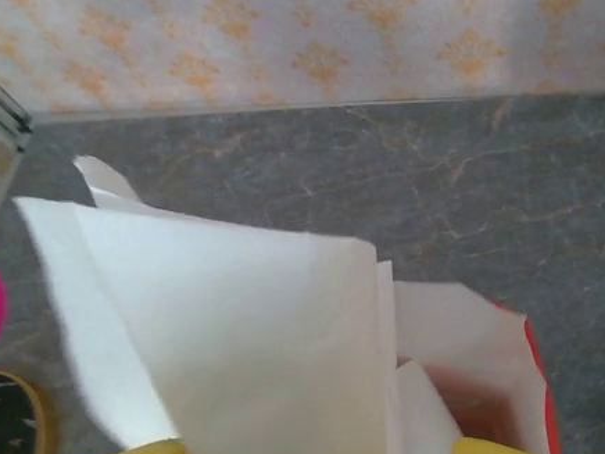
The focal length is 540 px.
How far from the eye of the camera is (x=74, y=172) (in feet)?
2.05

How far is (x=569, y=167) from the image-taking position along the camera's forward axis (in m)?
0.46

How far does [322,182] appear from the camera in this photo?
0.52m

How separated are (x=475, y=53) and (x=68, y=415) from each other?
1.603 feet

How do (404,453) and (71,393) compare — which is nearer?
(404,453)

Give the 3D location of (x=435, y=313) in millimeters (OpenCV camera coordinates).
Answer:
(41, 27, 164)

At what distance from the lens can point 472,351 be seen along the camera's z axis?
176mm

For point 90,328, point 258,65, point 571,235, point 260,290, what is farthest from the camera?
point 258,65

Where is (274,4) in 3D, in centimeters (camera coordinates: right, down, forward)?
(-2.5, -19.7, 49.6)

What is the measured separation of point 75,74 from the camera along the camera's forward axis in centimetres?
63.9

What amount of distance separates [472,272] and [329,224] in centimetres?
13.5

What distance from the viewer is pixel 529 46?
0.48 meters

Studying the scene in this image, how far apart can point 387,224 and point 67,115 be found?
440 mm

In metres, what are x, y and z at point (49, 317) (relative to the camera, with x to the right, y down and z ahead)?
(-0.249, 0.089, 0.536)

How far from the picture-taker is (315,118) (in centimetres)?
56.2

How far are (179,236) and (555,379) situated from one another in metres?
0.37

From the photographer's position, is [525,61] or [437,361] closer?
[437,361]

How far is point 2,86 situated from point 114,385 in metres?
0.68

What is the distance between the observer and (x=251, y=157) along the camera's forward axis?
1.843 ft

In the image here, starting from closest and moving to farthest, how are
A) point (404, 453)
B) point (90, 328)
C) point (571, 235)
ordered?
point (90, 328) < point (404, 453) < point (571, 235)

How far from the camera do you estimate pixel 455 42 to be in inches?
19.26

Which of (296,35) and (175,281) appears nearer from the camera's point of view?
(175,281)

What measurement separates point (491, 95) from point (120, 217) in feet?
1.66
